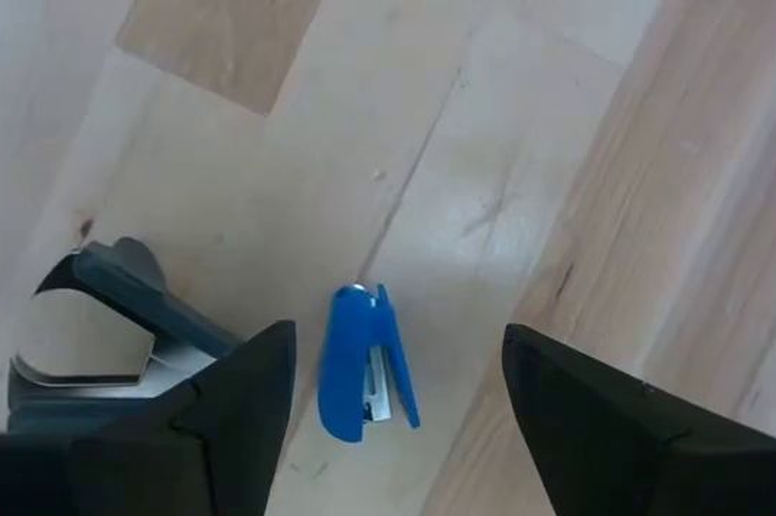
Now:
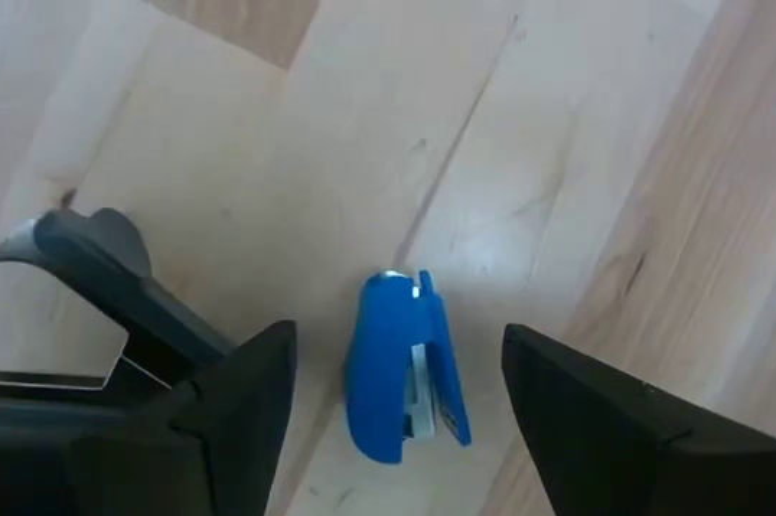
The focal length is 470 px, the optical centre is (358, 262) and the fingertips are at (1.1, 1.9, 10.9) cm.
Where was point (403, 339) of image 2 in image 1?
[363, 341]
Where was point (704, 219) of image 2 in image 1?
[622, 235]
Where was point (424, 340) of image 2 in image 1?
[380, 342]
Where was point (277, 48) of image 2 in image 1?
[258, 98]
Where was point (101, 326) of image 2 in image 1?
[133, 333]
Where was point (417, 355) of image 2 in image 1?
[374, 354]
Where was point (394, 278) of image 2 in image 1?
[357, 291]
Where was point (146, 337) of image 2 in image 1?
[169, 340]
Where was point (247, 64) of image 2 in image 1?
[233, 112]
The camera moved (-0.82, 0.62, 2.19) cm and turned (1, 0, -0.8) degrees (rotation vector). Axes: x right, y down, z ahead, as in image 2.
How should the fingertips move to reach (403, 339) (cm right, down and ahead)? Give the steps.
In image 1: (363, 341)
Lens distortion: small
Without the rotation = (363, 341) rotated by (-1, 0, 0.8) degrees = (362, 350)
Parallax in x = 362 - 403 = -41 px
Pixels from centre = 362 - 358 = 4 px
Depth = (focal length × move right - pixels from centre × move ahead) / parallax = (470 × (-0.82) - 4 × 2.19) / (-41) = (-385.4 - 8.76) / (-41) = -394.16 / (-41) = 9.6 cm
Right of the camera = (x - centre x) × depth / focal length = (403 - 358) × 9.6 / 470 = 0.9 cm
Down from the camera = (y - centre y) × depth / focal length = (339 - 262) × 9.6 / 470 = 1.6 cm
Offset = (right, down, depth) - fingertips = (0.9, 1.6, 9.6) - (1.1, 1.9, 10.9) = (-0.2, -0.3, -1.3) cm
Between the fingers? yes
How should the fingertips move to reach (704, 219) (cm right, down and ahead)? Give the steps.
In image 1: (622, 235)
Lens distortion: small
Without the rotation = (622, 235) rotated by (-1, 0, 0.8) degrees = (622, 247)
Parallax in x = 622 - 704 = -82 px
Pixels from centre = 622 - 358 = 264 px
Depth = (focal length × move right - pixels from centre × move ahead) / parallax = (470 × (-0.82) - 264 × 2.19) / (-82) = (-385.4 - 578.16) / (-82) = -963.56 / (-82) = 11.8 cm
Right of the camera = (x - centre x) × depth / focal length = (704 - 358) × 11.8 / 470 = 8.7 cm
Down from the camera = (y - centre y) × depth / focal length = (219 - 262) × 11.8 / 470 = -1.1 cm
Offset = (right, down, depth) - fingertips = (8.7, -1.1, 11.8) - (1.1, 1.9, 10.9) = (7.6, -3.0, 0.9) cm
Between the fingers? no
